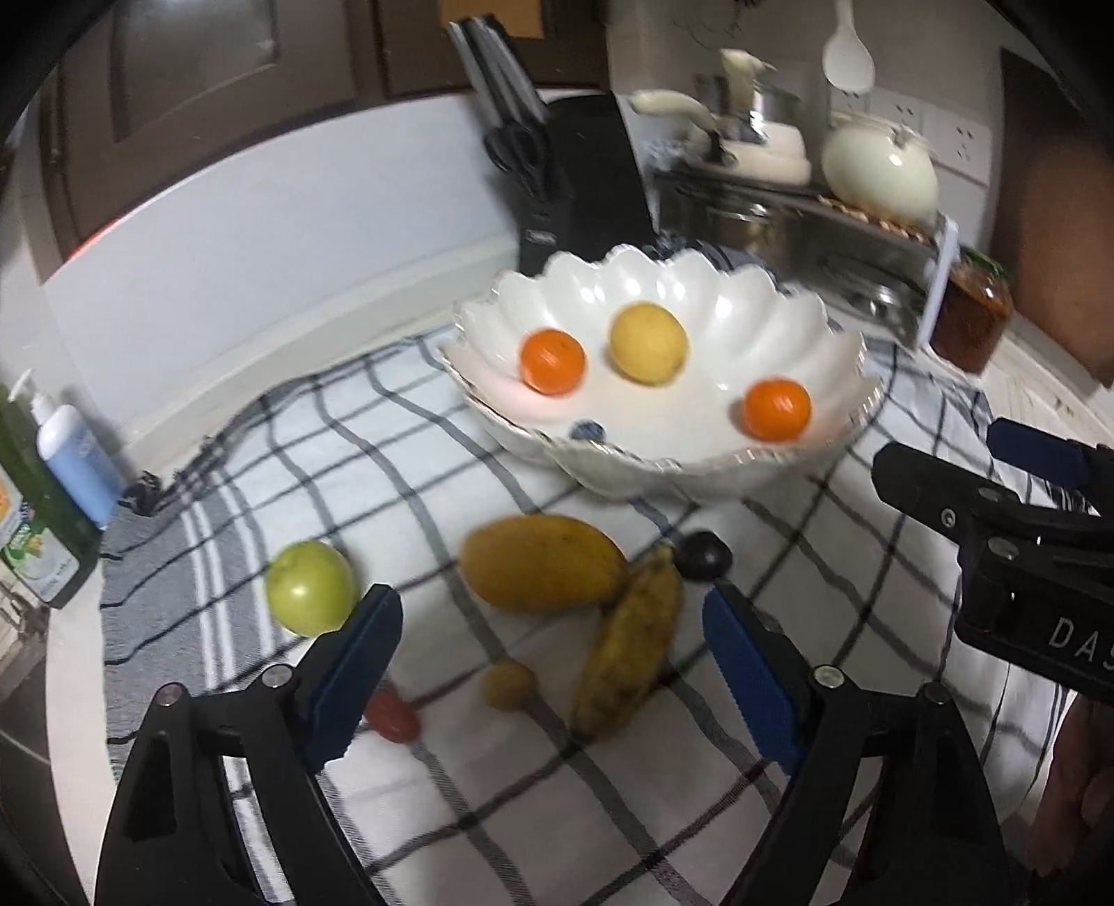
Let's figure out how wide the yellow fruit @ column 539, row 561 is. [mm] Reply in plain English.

The estimated width of the yellow fruit @ column 539, row 561 is 46 mm.

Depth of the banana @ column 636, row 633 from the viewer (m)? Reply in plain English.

The estimated depth of the banana @ column 636, row 633 from the camera is 0.161 m.

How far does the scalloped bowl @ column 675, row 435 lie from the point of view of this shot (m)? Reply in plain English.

Along the camera's viewing axis, the scalloped bowl @ column 675, row 435 is 0.266 m out.

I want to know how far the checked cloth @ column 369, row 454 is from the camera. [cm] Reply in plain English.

Measured from the camera, the checked cloth @ column 369, row 454 is 28.9 cm away.

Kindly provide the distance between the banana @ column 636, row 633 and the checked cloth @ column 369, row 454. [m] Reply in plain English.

The real-world distance between the banana @ column 636, row 633 and the checked cloth @ column 369, row 454 is approximately 0.223 m.

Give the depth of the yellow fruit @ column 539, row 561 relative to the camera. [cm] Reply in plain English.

The estimated depth of the yellow fruit @ column 539, row 561 from the camera is 17.9 cm.

